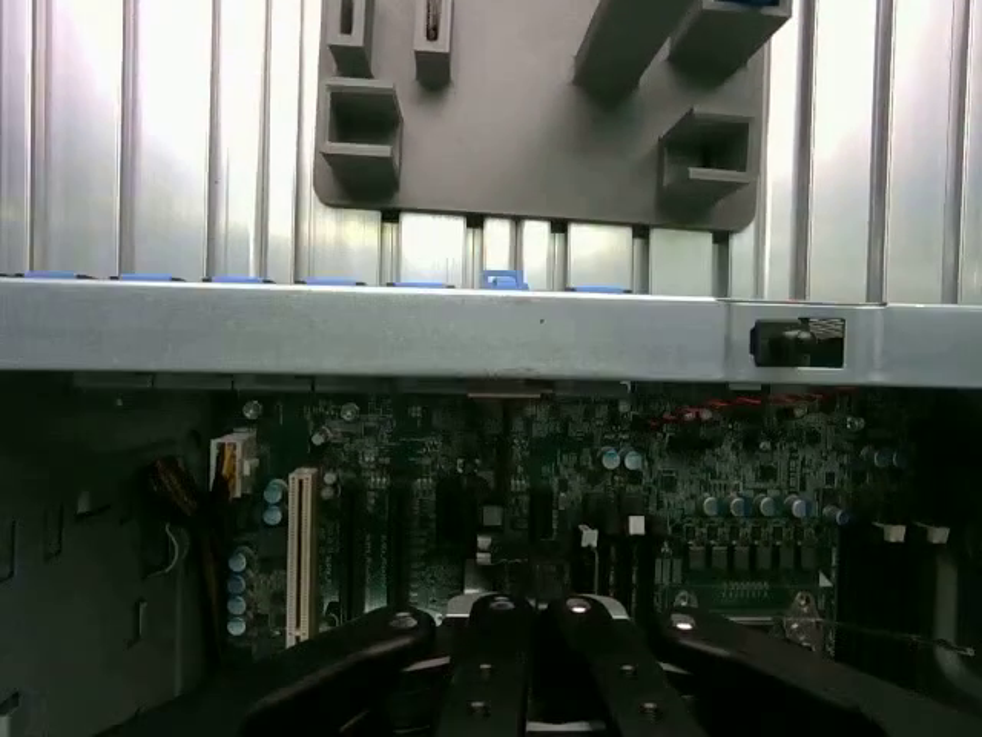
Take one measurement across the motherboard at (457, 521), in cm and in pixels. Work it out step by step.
Real size ~ 28.3 cm
Edge pixels: (231, 523), (862, 518)
Size in the image = sqrt((862 - 231)**2 + (523 - 518)**2) = 631 px
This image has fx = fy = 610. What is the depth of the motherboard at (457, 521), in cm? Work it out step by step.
Distance from the camera = focal length * real size / size in the image = 610 * 28.3 / 631 = 27.4 cm
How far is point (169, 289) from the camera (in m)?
0.112
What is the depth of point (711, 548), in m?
0.271
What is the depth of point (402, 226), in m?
0.282
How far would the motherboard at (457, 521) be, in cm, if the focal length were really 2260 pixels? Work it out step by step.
Distance from the camera = focal length * real size / size in the image = 2260 * 28.3 / 631 = 101.4 cm
